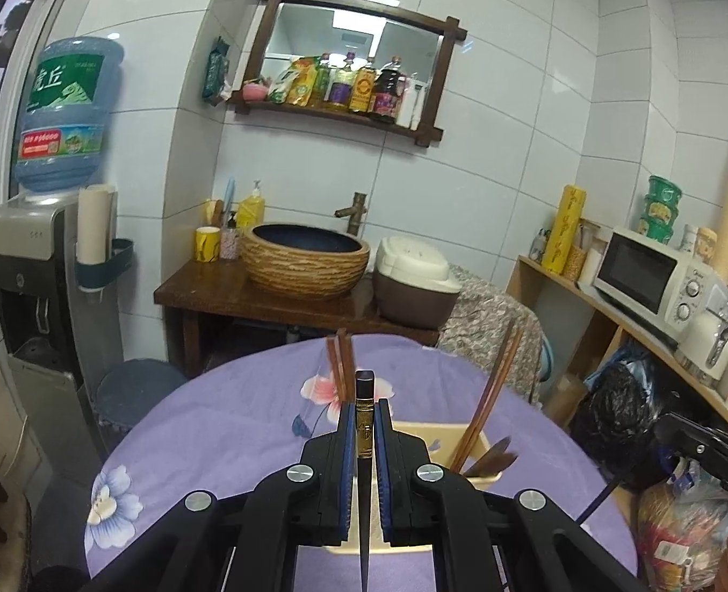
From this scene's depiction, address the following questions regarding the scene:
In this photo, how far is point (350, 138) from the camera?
1096mm

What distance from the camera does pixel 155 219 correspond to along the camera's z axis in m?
0.736

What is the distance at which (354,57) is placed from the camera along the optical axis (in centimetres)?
92.5

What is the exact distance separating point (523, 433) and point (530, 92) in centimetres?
129.9

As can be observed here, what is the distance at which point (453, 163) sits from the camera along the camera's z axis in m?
1.168

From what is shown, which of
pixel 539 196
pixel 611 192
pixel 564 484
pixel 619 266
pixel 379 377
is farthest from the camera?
pixel 539 196

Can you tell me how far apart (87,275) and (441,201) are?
1.179 meters

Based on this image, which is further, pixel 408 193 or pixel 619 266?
pixel 408 193

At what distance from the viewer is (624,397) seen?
2.130 feet

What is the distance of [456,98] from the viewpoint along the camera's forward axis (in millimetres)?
1066

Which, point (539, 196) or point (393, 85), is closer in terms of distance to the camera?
point (393, 85)

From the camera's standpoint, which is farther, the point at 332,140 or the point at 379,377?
the point at 332,140

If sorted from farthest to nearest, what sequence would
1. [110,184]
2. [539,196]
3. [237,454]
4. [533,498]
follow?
[539,196], [110,184], [237,454], [533,498]

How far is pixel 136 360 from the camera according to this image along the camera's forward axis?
0.828 m

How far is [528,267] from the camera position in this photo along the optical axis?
134.4 cm

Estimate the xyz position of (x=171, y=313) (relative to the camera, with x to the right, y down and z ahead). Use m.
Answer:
(-0.575, 0.042, 0.867)

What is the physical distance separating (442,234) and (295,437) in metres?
1.042

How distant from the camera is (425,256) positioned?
84.6 centimetres

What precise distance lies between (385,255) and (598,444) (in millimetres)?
800

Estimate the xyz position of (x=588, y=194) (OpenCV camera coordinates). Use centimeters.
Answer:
(96.6, -46.5, 114.6)

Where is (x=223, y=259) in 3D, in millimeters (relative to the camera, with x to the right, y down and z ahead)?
(-473, -128, 1040)

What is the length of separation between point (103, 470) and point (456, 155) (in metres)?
1.343

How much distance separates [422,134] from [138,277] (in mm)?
1021
